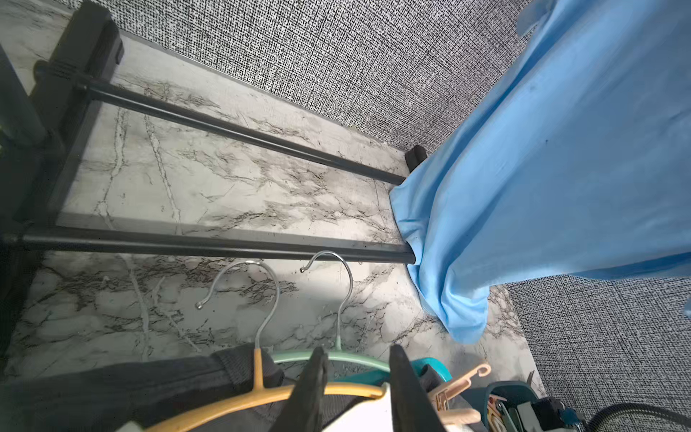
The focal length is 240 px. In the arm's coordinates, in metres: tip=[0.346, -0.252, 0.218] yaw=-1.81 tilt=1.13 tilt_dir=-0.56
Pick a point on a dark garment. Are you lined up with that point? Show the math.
Dark garment: pixel (94, 399)
Spot straight below the gripper: (237, 372)
Offset right in the picture ≈ -0.083 m
Offset up in the picture ≈ -0.014 m
Picture right, in the arm's axes = (cos(yaw), sin(yaw)) = (cos(-1.81), sin(-1.81)) = (-0.237, -0.972)
Picture up, in the arm's axes = (-sin(yaw), cos(yaw)) = (0.972, -0.237)
Move = offset right × picture right + offset up × picture up = -0.083 × (-0.237, -0.972) + (-0.014) × (0.972, -0.237) = (0.006, 0.084) m
Target = tip + move = (0.346, -0.252) + (0.006, 0.084) = (0.352, -0.168) m
Length of the move = √(0.006² + 0.084²) = 0.084 m
Lined up (within 0.02 m)? 0.084 ≥ 0.02, so no
